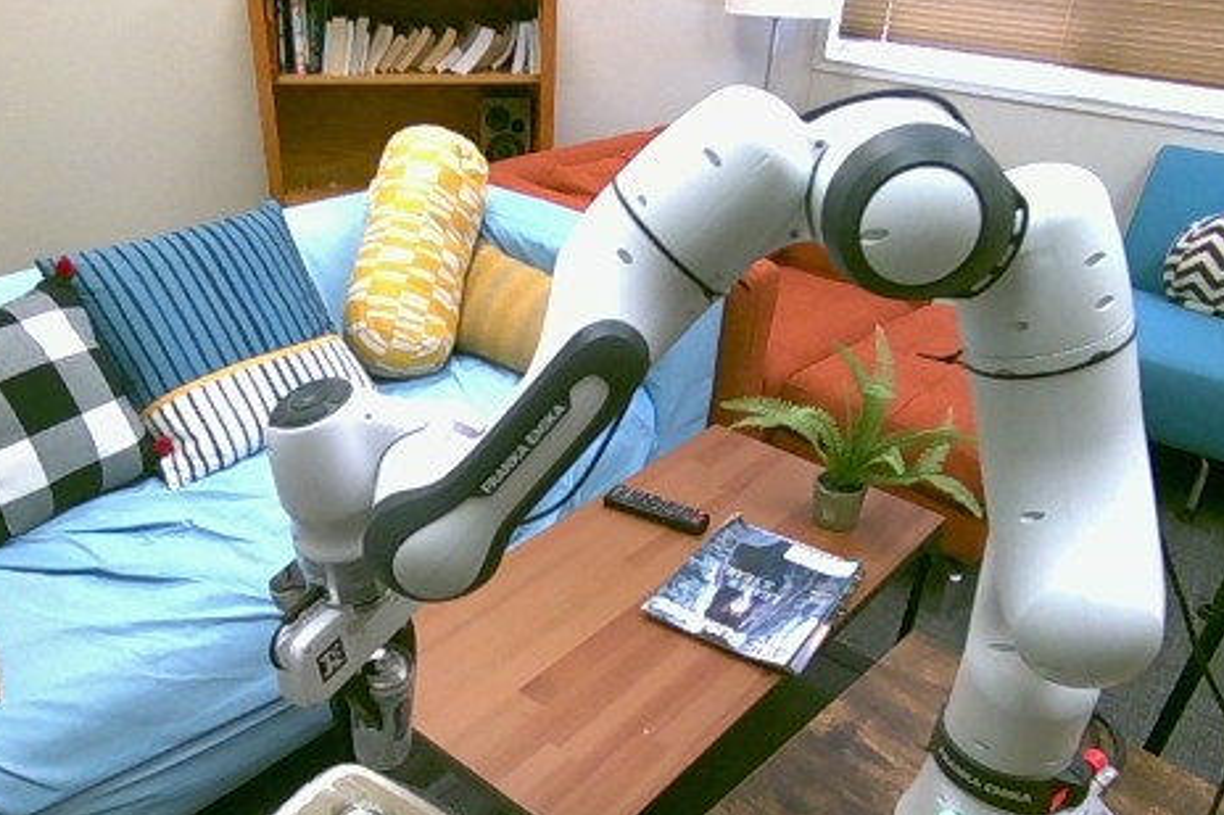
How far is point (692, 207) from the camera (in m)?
0.67
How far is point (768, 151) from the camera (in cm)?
66.0
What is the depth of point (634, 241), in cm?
69.5
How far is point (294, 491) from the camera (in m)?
0.81
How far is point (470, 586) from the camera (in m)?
0.77
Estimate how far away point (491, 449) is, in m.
0.72
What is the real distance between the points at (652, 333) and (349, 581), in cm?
32.6
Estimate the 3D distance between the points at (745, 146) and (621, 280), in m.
0.11
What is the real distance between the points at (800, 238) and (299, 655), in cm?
49.7
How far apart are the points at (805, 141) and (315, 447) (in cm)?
40.2
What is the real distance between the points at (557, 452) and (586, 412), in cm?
3.4
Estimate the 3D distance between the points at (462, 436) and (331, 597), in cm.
18.2
